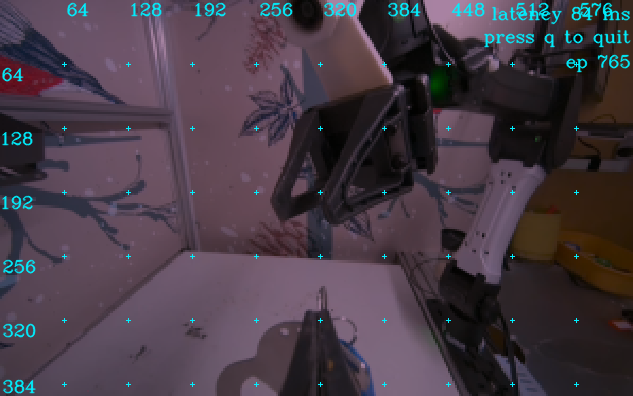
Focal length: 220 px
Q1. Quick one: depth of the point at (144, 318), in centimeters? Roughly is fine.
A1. roughly 49 centimeters

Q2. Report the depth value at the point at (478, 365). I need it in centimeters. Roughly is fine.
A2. roughly 39 centimeters

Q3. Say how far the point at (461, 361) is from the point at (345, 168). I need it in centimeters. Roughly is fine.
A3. roughly 47 centimeters

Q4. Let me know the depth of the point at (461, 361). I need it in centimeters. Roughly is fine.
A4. roughly 40 centimeters

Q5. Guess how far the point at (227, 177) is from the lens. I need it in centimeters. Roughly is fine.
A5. roughly 73 centimeters

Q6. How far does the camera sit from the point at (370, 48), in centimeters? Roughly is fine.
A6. roughly 14 centimeters

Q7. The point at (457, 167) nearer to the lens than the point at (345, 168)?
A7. no

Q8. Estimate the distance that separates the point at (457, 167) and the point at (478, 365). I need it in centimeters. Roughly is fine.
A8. roughly 46 centimeters

